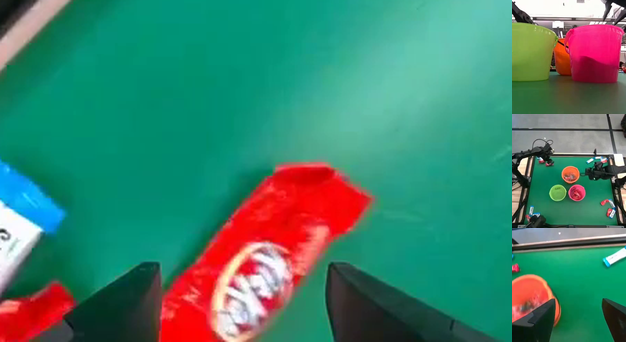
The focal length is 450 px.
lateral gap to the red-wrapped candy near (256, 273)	Right 0.2 in
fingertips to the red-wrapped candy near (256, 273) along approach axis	1.2 in
